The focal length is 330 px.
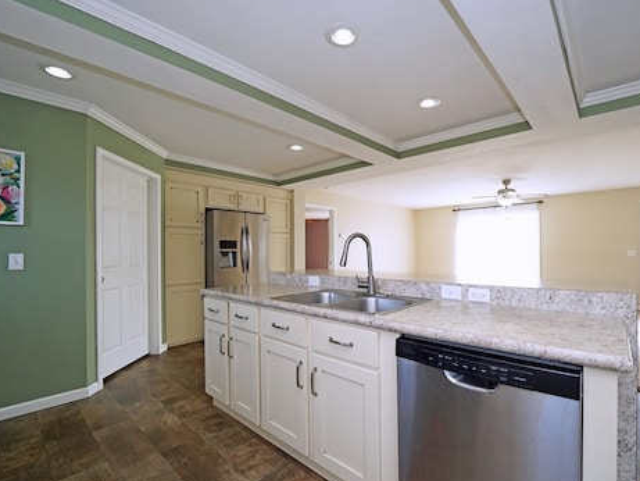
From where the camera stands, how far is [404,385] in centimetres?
126

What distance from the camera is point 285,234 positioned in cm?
547

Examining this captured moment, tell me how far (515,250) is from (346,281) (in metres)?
6.19

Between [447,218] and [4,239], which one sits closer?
[4,239]

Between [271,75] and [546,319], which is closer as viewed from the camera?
[546,319]

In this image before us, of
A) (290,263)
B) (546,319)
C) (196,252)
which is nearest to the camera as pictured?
(546,319)

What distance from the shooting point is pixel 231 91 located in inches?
89.7

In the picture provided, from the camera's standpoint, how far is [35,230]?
8.91 feet

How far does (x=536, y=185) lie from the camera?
552 cm

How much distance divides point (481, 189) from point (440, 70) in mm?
4454

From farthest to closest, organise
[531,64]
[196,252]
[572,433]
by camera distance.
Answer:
1. [196,252]
2. [531,64]
3. [572,433]

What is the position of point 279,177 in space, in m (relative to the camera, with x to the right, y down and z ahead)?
(-0.57, -0.97, 5.28)

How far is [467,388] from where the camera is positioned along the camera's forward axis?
3.50 feet

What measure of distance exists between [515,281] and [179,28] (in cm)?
229

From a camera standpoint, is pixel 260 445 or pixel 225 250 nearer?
pixel 260 445

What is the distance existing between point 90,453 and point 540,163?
5.28m

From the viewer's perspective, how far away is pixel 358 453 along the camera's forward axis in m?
1.45

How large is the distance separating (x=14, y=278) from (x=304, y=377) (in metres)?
2.31

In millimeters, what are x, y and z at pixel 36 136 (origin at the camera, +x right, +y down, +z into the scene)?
(-2045, -750, 2749)

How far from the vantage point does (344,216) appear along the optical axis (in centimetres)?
675

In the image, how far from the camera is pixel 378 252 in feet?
24.5

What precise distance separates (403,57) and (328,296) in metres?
1.62

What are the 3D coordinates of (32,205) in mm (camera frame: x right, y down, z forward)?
(-2056, -247, 2708)
